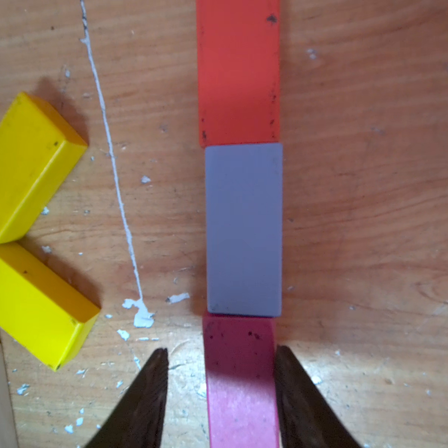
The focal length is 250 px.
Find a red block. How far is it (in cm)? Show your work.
Location: (239, 25)
Opposite edges: (197, 73), (278, 72)
Size in pixels = sqrt((278 - 197)^2 + (73 - 72)^2) = 81 px
Real size: about 3.0 cm
Distance from the camera = focal length * real size / size in pixels = 250 * 3.0 / 81 = 9.3 cm
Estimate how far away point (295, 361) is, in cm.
8.4
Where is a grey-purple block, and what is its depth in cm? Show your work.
Location: (243, 168)
Opposite edges: (206, 229), (282, 229)
Size in pixels = 282 - 206 = 76 px
Real size: about 2.8 cm
Distance from the camera = focal length * real size / size in pixels = 250 * 2.8 / 76 = 9.2 cm
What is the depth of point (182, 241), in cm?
11.6
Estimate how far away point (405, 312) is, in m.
0.102
